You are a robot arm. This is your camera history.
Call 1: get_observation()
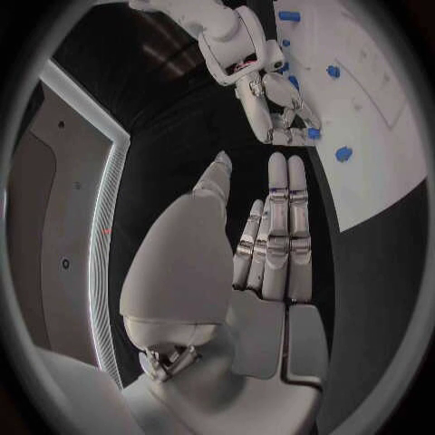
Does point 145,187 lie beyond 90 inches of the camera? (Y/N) N.
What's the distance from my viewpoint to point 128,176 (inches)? 43.0 inches.
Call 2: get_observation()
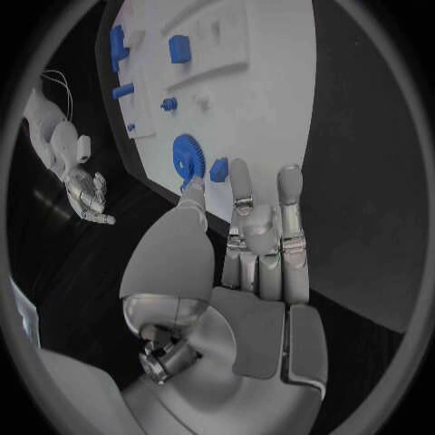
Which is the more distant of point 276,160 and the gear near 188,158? The gear near 188,158.
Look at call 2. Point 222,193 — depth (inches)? 6.8 inches.
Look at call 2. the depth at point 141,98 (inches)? 5.6 inches.
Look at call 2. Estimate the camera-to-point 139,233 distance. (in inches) 28.2 inches.
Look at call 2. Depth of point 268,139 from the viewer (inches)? 3.9 inches.
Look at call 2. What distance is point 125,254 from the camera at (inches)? 24.2 inches.
